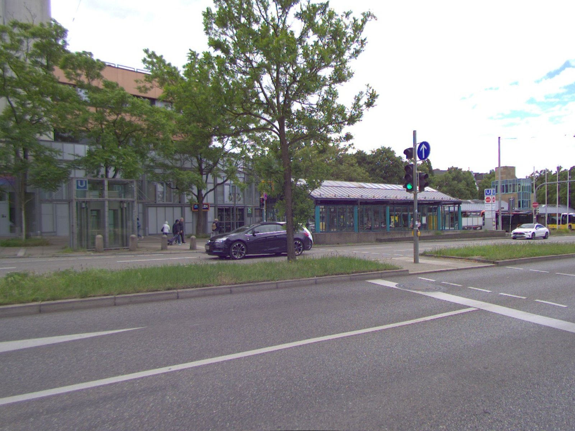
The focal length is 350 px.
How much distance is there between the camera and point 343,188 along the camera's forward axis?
2709 cm

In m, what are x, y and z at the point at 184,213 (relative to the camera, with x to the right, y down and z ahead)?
(-10.01, -0.20, 35.09)

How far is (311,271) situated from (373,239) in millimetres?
18867

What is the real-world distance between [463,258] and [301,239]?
6.62m

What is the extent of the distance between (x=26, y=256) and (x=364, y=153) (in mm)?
68265

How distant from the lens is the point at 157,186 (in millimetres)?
33912

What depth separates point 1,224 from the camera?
2780 centimetres

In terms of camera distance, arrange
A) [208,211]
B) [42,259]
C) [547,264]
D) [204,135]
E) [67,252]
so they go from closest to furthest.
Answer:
1. [204,135]
2. [547,264]
3. [42,259]
4. [67,252]
5. [208,211]

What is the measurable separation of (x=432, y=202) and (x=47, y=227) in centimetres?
3514

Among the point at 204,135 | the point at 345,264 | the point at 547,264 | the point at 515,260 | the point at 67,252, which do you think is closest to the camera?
the point at 204,135

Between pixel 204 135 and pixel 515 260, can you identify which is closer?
pixel 204 135

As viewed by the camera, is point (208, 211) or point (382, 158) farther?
point (382, 158)

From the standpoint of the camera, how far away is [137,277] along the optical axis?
671cm

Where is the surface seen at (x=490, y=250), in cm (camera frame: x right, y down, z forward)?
(712, 120, 1200)

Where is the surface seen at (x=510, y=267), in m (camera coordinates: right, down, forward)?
(6.76, 1.51, 10.35)

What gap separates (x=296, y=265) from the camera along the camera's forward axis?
852 cm

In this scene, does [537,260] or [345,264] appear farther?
[537,260]

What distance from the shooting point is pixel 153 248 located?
18.2m

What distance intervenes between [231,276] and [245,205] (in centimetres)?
3159

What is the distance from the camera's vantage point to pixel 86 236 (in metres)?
18.4

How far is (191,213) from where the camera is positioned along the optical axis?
35467 millimetres

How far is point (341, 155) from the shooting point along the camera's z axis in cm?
3684

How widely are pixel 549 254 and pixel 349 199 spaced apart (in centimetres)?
1434
